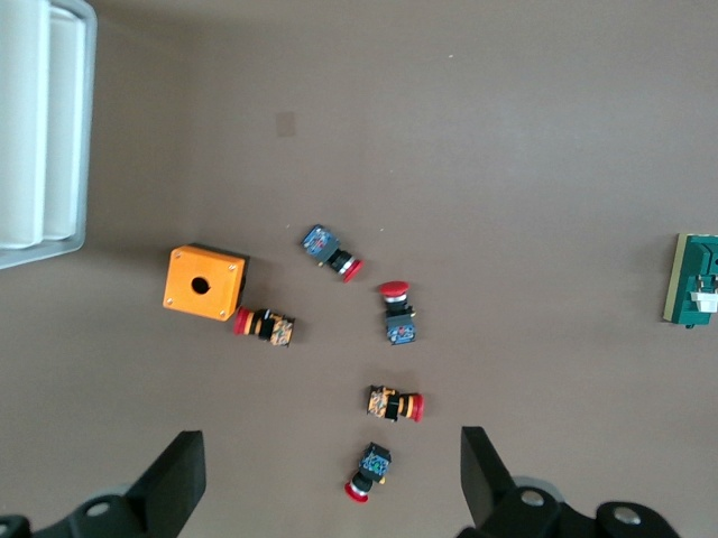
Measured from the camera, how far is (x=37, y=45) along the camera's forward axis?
42.3 centimetres

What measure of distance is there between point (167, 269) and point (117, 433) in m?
0.25

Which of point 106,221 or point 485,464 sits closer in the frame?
point 485,464

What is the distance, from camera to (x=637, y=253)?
0.57 meters

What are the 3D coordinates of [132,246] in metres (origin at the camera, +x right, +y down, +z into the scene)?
(-0.296, -0.036, 0.557)

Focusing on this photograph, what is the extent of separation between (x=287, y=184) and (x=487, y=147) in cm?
25.4

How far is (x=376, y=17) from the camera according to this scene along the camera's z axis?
1.666 ft

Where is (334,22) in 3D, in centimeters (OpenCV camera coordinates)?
(-3.3, -29.6, 50.8)

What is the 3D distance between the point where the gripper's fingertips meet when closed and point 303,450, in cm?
50.3

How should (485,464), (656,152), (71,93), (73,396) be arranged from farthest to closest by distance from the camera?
(73,396), (656,152), (71,93), (485,464)

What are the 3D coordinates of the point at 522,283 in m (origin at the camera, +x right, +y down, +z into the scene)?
(0.213, 0.012, 0.580)

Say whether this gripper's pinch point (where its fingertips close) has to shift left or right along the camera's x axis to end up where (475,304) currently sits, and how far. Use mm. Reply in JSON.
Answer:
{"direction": "right", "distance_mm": 162}

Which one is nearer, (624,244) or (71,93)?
(71,93)

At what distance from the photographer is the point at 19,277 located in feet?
1.84

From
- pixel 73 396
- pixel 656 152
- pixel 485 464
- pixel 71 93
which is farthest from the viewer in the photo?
pixel 73 396

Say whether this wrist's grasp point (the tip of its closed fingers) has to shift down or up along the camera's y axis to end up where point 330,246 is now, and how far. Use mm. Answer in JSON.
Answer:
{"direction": "up", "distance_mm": 97}

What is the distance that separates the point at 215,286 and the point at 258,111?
21.8 cm

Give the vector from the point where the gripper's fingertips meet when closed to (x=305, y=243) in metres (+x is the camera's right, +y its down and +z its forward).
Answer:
(-0.060, -0.099, 0.375)

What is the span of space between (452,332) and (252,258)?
0.932ft

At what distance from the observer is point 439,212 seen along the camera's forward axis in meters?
0.56

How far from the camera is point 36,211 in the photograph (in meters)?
0.46

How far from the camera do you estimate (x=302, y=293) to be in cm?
57.5

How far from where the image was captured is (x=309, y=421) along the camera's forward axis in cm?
61.4

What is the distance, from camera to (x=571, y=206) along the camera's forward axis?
560 millimetres

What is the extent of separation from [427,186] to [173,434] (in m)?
0.49

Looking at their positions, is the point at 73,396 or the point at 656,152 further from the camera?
the point at 73,396

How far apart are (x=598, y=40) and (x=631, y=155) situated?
0.14m
